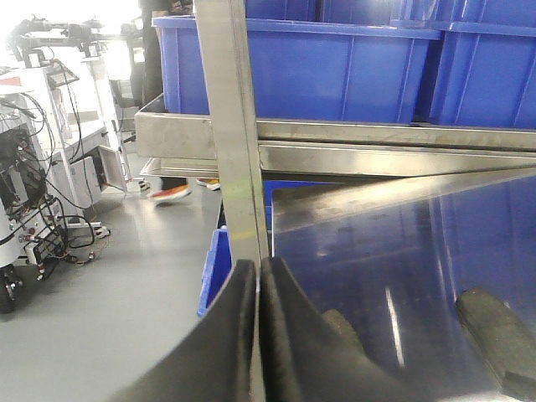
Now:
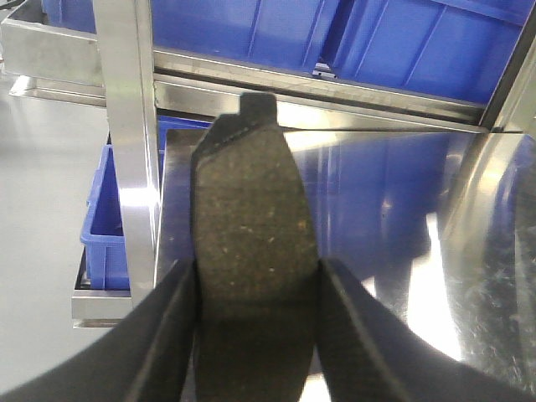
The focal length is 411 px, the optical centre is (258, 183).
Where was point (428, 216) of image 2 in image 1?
out of view
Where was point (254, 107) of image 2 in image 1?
moved
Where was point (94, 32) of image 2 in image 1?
[207, 113]
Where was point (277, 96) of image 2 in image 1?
[376, 147]
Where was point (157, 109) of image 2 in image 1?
[262, 171]
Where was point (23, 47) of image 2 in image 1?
[151, 132]
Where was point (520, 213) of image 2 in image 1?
out of view
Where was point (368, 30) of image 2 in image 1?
[461, 76]
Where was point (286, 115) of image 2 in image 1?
[386, 163]
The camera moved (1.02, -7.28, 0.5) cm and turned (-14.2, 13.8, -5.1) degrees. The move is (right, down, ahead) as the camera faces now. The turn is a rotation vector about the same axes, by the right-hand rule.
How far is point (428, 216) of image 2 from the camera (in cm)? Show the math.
Same point in image 1: out of view, so can't triangulate
Estimated depth ≈ 49.6 cm
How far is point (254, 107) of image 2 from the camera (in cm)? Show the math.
Same point in image 1: it moved, so can't triangulate
Estimated depth ≈ 11.5 cm
